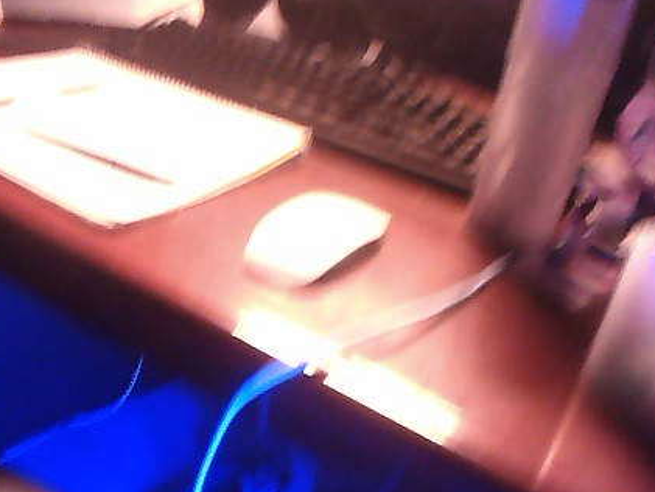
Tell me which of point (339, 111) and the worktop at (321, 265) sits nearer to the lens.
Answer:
The worktop at (321, 265)
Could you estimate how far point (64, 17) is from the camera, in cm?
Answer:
Approx. 84.0 cm
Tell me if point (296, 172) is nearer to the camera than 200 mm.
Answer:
No
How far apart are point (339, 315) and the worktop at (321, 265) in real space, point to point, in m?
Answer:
Approx. 0.039 m
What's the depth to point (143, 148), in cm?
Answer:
Approx. 54.7 cm
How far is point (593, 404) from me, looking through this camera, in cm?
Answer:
Approx. 36.2 cm
